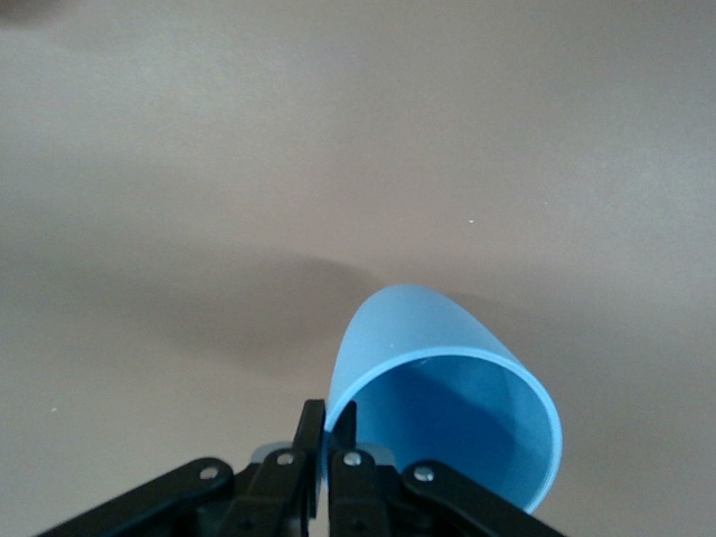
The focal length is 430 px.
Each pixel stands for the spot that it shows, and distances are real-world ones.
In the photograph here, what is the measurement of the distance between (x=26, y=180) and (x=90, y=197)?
0.144 ft

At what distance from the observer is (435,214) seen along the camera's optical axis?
0.923 feet

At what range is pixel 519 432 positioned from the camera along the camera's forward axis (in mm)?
160

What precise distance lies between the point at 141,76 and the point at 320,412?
24.3 centimetres

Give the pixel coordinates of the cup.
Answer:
(448,392)

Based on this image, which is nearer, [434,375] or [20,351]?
[434,375]

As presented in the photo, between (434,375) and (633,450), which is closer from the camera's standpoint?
(434,375)

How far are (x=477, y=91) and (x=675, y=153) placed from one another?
0.13 m

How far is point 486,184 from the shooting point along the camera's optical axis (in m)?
0.28

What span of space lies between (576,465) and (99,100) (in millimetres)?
417

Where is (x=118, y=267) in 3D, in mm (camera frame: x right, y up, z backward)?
(-168, 2, -298)

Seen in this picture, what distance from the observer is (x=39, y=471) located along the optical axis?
13.30 inches

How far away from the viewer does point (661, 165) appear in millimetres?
270

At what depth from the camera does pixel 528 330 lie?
0.30m

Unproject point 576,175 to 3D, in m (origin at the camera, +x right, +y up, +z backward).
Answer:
(0.137, 0.060, -0.273)

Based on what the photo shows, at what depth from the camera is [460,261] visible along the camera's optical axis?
288mm

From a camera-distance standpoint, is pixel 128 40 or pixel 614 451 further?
pixel 614 451

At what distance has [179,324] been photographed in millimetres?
305
